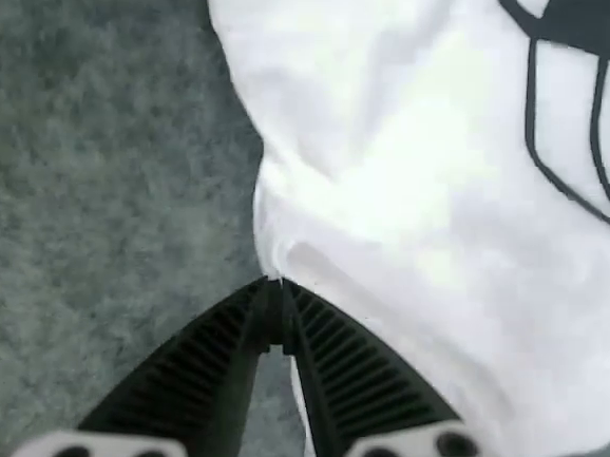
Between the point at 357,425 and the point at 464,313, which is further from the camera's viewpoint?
the point at 464,313

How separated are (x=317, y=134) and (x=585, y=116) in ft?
0.278

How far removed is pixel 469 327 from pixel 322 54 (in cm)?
10.6

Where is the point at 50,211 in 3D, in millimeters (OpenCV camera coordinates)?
(-86, -6, 162)

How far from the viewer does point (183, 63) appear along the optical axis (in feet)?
0.465

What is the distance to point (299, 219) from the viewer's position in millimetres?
153

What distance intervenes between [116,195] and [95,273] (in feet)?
0.107

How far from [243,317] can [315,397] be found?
31mm

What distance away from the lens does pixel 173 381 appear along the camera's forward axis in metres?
0.094

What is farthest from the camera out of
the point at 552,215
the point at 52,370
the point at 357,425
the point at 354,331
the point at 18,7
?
the point at 52,370

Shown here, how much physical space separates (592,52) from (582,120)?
21mm

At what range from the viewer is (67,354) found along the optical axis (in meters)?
0.190

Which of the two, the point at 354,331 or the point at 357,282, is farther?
the point at 357,282

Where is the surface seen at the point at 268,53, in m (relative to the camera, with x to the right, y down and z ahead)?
(-0.010, -0.050, 0.136)

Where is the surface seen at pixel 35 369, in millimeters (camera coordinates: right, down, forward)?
(-108, 56, 193)

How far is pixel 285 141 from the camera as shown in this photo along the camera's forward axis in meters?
0.146

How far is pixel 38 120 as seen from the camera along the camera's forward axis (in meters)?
0.149

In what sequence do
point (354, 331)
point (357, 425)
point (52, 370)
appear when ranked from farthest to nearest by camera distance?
point (52, 370) > point (354, 331) > point (357, 425)

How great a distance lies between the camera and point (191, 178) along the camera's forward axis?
15.8 centimetres

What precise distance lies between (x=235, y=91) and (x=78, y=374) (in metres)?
0.131

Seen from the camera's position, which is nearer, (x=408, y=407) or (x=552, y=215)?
(x=408, y=407)

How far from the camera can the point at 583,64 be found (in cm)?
14.3

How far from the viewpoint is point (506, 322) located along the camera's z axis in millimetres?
172
